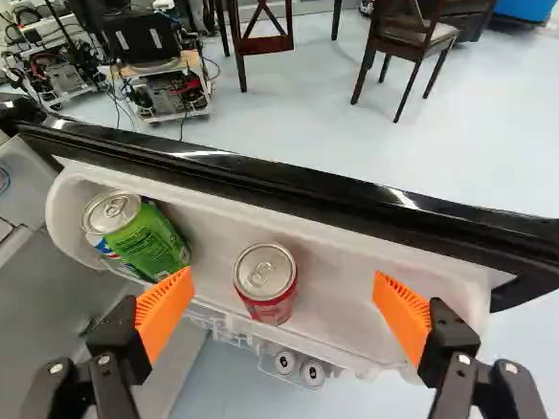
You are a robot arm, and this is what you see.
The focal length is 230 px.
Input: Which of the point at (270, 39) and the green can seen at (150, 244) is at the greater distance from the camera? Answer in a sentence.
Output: As for the point at (270, 39) and the green can seen at (150, 244), the farther away is the point at (270, 39).
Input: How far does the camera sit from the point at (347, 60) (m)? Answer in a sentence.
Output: The image puts the point at (347, 60) at a depth of 2.19 m.
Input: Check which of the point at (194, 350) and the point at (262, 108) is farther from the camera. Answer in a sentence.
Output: Depth comparison of the point at (194, 350) and the point at (262, 108): the farther is the point at (262, 108).
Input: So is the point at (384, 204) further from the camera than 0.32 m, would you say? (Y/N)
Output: N
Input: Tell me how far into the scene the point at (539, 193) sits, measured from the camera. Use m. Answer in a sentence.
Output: The point at (539, 193) is at a depth of 1.17 m.
